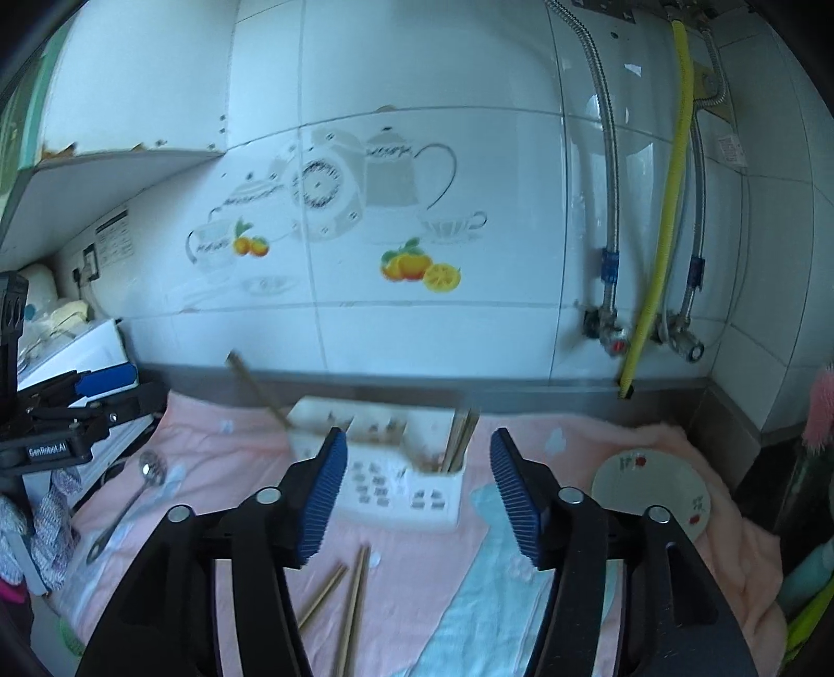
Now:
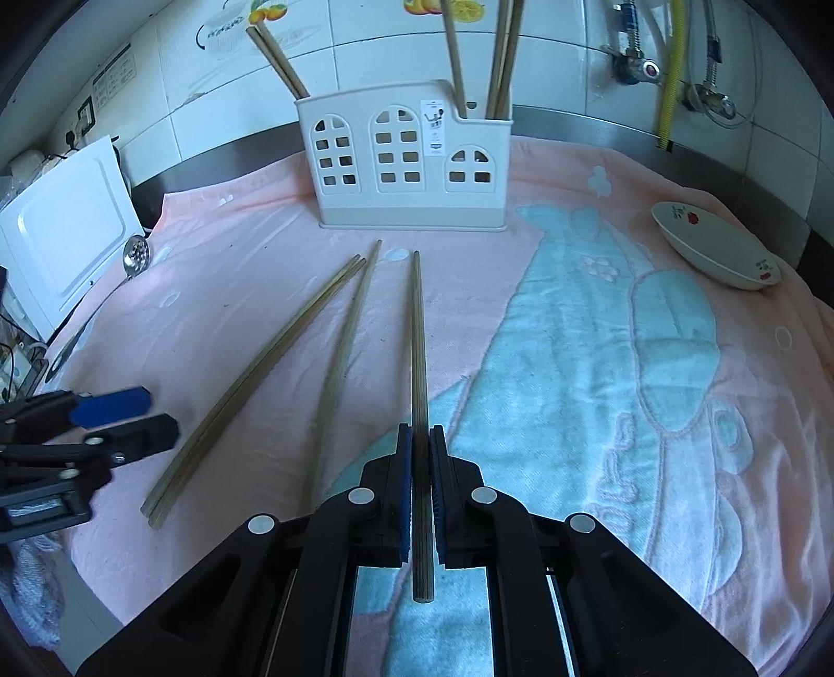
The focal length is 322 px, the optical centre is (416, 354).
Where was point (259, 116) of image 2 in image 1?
[252, 355]
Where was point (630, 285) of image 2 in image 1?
[543, 582]
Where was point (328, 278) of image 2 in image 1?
[323, 577]
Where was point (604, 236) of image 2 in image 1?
hidden
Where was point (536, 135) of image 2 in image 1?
[501, 410]
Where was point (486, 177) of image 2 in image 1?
[441, 505]
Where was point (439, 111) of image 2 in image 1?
[402, 471]
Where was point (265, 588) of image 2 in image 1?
on the gripper
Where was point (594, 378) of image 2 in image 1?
[484, 668]
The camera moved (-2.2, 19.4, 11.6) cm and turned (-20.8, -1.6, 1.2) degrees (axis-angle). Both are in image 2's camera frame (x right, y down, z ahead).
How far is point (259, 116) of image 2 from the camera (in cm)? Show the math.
Match in image 1: (252, 355)
Lens distortion: too large to triangulate
Depth ≈ 34.3 cm
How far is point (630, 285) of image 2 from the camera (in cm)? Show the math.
Match in image 1: (543, 582)
Lens distortion: too large to triangulate
Depth ≈ 21.5 cm
